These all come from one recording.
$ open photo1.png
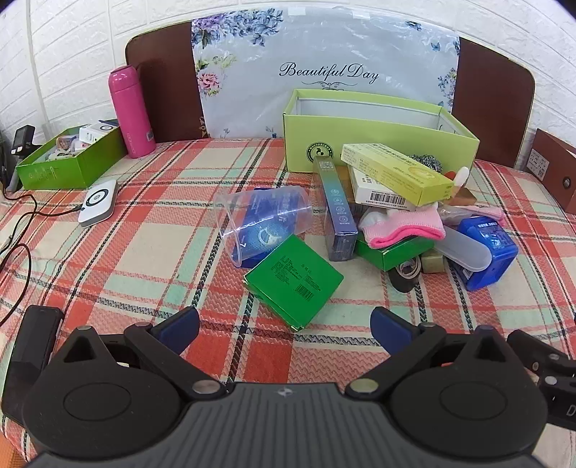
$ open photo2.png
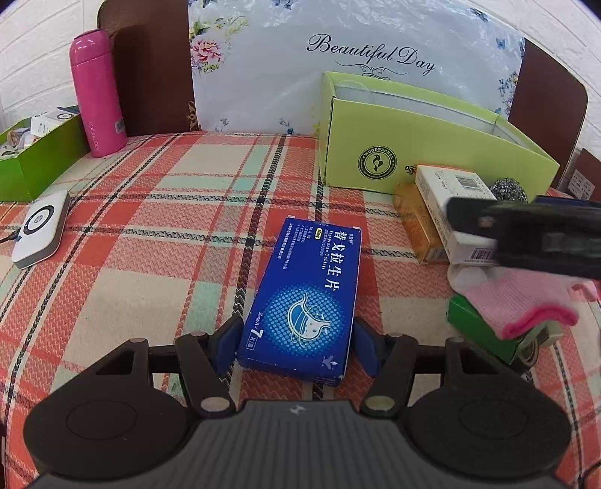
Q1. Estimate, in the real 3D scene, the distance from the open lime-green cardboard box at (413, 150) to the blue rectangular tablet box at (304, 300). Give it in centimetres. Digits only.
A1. 17.3

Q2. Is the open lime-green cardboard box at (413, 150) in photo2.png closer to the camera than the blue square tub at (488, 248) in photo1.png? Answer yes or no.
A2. no

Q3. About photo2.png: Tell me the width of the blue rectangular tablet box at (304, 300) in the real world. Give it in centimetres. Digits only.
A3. 5.1

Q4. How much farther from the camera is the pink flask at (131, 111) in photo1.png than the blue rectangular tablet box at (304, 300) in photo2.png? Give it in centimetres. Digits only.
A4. 26.7

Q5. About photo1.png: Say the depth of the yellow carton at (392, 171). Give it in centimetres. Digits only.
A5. 23.6

